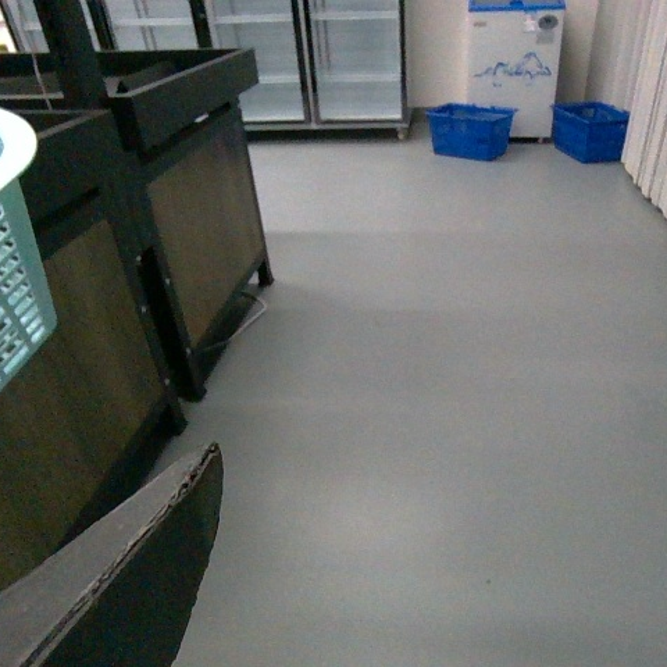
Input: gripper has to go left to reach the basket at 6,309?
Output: Yes.
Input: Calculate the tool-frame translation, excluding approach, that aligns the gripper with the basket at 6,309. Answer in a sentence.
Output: You'd move 26.7 centimetres left and 9.1 centimetres down.
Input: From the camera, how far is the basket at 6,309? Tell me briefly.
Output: 35.6 centimetres or so.
